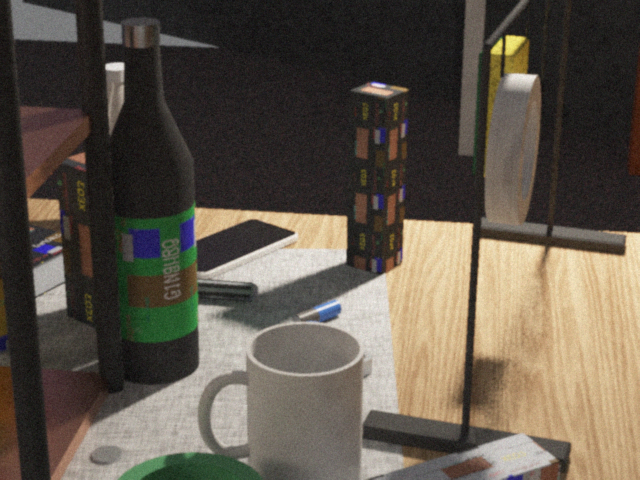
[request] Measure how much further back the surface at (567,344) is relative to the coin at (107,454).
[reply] 183 millimeters
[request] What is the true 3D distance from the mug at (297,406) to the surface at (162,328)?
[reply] 214 millimeters
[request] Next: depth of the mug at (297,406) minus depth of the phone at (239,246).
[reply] -454 millimeters
